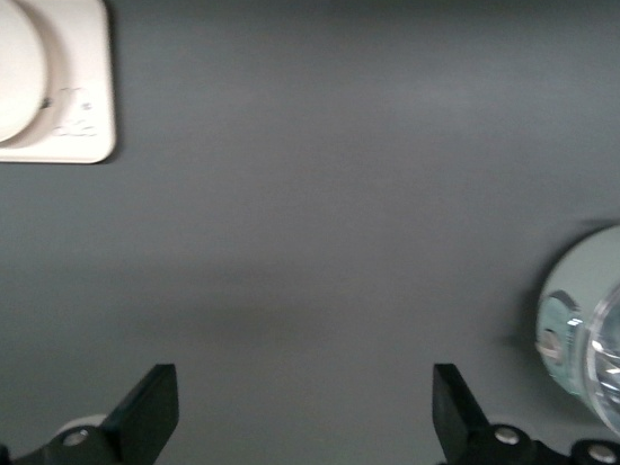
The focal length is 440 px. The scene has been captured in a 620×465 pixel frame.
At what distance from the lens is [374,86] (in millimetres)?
549

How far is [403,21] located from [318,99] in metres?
0.141

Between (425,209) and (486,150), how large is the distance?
108 millimetres

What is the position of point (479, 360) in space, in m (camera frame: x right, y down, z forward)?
(0.238, 0.180, 0.603)

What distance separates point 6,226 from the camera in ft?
2.080

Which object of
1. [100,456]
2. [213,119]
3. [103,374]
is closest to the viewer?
[100,456]

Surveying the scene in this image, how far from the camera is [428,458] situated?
63.9 cm

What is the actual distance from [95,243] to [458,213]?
0.504 metres

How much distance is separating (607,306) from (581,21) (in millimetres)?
342

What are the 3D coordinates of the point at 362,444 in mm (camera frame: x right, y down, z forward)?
(78, 313, 644)

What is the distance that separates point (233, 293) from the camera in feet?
2.032

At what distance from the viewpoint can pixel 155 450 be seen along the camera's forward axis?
0.441 ft

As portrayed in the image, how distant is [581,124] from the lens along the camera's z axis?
1.744 feet

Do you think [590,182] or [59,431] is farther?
[59,431]

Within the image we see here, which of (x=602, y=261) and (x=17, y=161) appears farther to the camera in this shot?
(x=17, y=161)

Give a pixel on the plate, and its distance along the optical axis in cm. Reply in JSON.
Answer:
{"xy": [1, 65], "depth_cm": 58.8}

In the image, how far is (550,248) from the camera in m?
0.564

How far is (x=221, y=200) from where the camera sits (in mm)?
596

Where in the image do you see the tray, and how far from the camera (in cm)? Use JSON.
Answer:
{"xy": [87, 21], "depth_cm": 56.7}
